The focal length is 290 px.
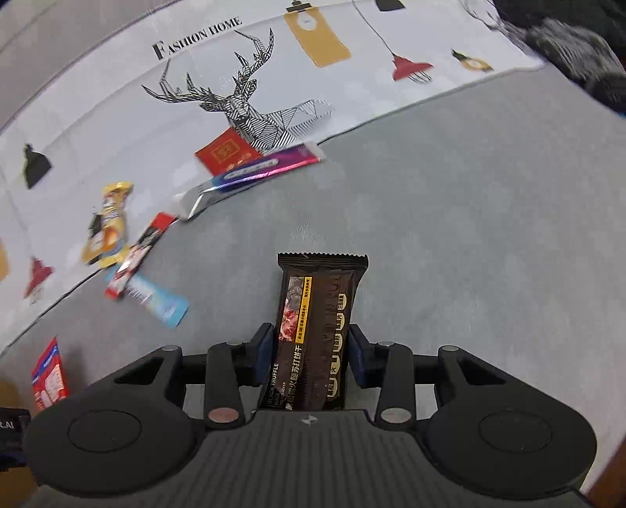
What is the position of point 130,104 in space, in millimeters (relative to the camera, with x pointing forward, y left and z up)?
(286, 229, 201)

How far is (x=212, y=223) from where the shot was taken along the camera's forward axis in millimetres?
261

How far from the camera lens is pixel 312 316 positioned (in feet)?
0.462

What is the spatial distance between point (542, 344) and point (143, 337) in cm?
31.1

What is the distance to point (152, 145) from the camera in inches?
12.14

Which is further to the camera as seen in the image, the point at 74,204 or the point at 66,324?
the point at 74,204

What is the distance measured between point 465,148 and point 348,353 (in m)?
0.253

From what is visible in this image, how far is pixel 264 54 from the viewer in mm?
316

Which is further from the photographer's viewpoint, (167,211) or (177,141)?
(177,141)

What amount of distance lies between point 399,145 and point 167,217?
24.9 cm

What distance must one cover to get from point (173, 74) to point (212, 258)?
260 mm

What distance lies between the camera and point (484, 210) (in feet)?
0.716

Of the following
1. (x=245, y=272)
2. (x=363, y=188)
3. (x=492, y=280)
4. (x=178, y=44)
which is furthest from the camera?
(x=178, y=44)

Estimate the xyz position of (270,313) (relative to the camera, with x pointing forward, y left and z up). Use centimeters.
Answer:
(20.6, 2.7, -3.7)

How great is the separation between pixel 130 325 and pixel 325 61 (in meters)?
0.392

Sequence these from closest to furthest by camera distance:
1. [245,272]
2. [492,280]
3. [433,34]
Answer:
[492,280] → [245,272] → [433,34]

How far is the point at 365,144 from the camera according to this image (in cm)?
28.3

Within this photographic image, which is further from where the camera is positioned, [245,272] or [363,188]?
[363,188]

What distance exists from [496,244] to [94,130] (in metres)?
0.464

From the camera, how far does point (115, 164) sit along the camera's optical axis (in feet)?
0.984

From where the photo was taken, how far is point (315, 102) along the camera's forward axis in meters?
0.329

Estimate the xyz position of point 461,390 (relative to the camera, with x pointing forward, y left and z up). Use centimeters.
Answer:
(6.2, -3.9, -3.3)

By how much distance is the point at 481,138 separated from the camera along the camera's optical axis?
265 mm
